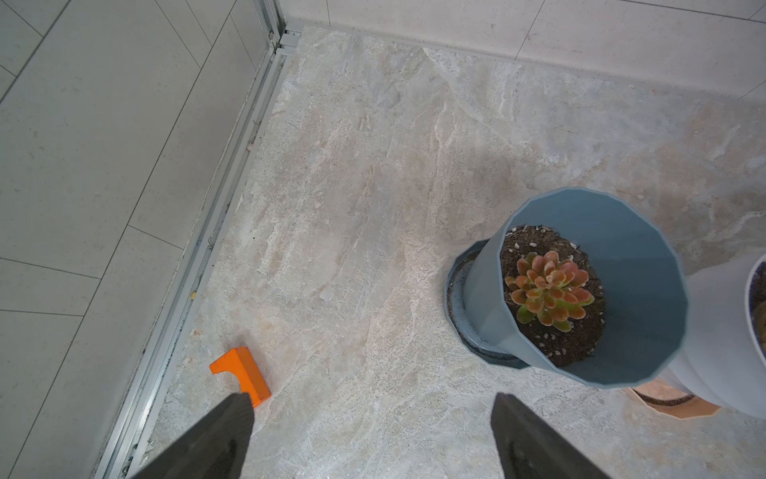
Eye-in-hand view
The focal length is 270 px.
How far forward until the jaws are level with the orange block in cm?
Approximately 12.6cm.
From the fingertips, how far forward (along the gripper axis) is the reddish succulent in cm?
Approximately 12.4cm.
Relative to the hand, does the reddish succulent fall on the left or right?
Right.
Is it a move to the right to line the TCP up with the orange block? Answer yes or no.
No.
